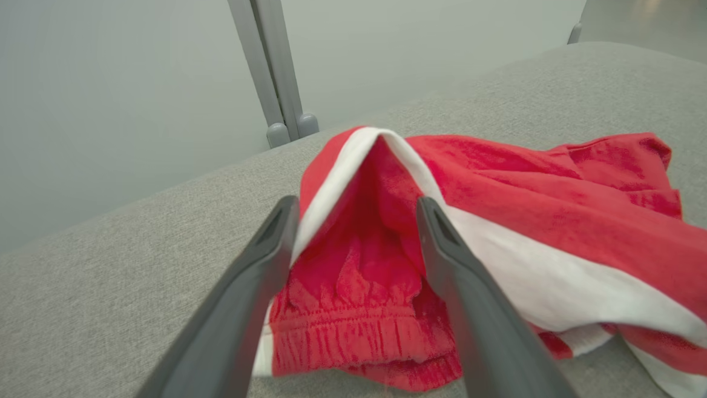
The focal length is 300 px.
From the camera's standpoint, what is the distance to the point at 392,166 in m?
0.118

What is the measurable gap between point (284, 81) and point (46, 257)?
428 mm

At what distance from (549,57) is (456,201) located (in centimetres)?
42.8

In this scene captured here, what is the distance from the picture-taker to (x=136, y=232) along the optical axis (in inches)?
8.67

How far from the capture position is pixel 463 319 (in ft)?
0.231

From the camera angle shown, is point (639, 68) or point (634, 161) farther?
point (639, 68)

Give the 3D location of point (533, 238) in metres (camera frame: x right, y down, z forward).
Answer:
(0.073, 0.016, 0.120)

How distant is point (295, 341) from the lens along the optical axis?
4.04 inches

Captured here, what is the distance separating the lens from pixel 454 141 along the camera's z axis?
173mm

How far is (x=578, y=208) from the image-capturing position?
11.8 cm

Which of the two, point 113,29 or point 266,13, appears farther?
point 266,13

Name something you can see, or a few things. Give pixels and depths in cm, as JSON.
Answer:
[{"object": "waistband", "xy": [355, 339], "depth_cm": 10.4}]

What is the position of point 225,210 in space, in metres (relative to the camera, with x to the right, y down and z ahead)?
(-0.100, 0.009, 0.229)

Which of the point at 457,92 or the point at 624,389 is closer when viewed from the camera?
the point at 624,389

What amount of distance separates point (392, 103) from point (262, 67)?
31.2 cm

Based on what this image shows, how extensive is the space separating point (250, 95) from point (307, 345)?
0.499 metres

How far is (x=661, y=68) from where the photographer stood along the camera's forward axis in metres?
0.382

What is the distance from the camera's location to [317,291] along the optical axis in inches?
4.46
